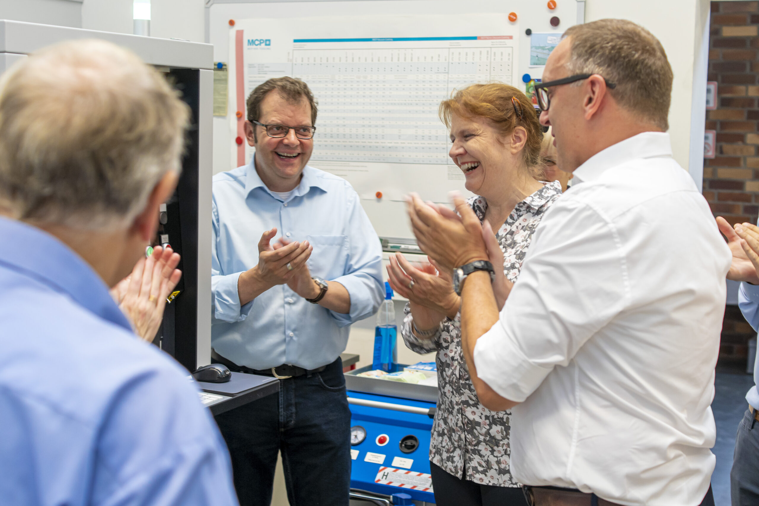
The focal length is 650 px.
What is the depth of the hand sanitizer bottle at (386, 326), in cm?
269.9
